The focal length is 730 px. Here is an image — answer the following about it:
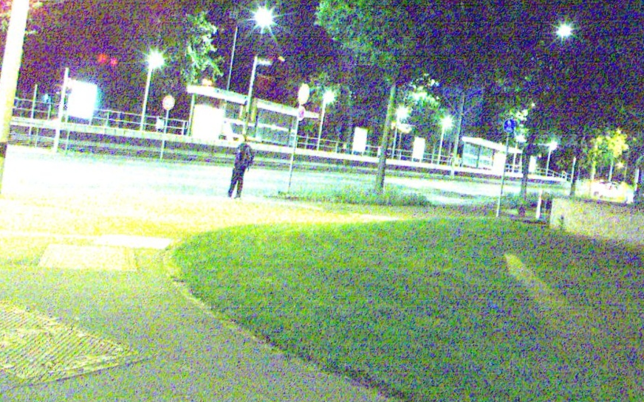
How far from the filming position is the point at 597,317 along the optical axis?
5642mm

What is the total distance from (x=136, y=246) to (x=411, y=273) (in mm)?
3965

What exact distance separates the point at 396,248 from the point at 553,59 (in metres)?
28.3

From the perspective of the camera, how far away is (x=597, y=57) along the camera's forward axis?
34.4 m

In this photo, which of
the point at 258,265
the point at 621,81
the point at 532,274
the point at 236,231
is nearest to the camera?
the point at 532,274

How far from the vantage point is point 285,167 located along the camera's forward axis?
4235 cm

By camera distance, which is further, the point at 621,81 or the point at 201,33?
the point at 201,33

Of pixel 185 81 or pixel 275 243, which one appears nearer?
pixel 275 243

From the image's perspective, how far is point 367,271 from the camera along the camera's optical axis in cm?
700

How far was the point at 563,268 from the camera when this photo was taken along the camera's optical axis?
21.8 ft

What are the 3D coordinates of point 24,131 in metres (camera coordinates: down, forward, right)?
(-3.34, 36.72, -14.59)

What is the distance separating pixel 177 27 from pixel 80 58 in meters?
16.9

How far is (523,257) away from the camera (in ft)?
23.0

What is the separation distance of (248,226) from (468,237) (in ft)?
15.7

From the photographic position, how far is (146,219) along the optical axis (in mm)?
11993

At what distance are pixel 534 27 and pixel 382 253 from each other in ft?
98.6

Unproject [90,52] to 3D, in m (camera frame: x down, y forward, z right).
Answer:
(-14.24, 72.99, -22.78)

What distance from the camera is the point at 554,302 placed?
19.5 ft

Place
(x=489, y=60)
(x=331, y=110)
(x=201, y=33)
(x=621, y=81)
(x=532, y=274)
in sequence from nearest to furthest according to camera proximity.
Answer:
(x=532, y=274), (x=489, y=60), (x=621, y=81), (x=201, y=33), (x=331, y=110)

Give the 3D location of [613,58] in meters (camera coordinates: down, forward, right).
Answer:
(-6.98, 35.92, 14.82)

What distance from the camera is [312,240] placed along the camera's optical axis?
9.15 meters

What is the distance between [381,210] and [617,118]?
2772 cm
